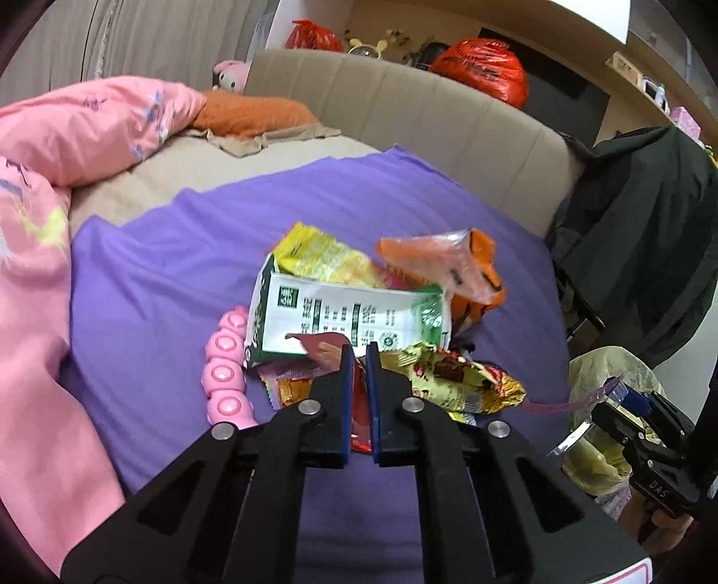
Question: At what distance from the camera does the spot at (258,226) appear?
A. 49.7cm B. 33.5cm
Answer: B

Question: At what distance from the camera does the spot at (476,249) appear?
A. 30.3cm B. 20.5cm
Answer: B

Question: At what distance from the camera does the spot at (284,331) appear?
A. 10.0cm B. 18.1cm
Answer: B

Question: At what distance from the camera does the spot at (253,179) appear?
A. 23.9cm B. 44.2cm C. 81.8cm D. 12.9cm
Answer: B

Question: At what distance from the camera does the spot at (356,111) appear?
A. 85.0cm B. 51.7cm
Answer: A

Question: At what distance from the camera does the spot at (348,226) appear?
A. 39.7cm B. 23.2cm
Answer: A

